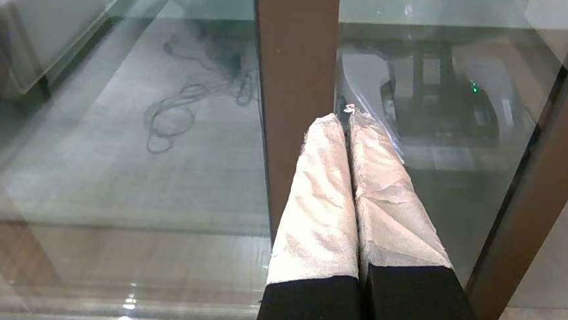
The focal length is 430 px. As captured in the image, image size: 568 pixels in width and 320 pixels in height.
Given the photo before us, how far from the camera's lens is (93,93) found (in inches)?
22.79

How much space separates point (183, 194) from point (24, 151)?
24.4cm

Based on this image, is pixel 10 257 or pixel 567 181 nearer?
pixel 567 181

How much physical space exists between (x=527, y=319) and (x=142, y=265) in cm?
89.0

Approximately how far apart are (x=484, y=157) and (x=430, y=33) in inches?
9.18

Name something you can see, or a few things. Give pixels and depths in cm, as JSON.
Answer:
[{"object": "brown frame post", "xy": [295, 40], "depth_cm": 45.8}]

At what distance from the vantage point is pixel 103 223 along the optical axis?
78.9cm

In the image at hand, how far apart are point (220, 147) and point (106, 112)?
16.1 cm

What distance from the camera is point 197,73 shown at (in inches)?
21.33

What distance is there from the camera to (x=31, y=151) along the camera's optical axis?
2.193 feet

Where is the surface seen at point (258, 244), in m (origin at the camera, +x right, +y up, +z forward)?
(-0.047, -0.155, 0.805)

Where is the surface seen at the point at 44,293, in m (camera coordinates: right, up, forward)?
(-0.542, -0.303, 1.008)

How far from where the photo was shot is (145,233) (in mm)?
802

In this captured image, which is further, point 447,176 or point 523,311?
point 523,311

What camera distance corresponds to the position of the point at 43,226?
80.6 cm

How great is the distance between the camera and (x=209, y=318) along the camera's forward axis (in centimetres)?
103.0

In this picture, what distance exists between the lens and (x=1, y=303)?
1.051 meters
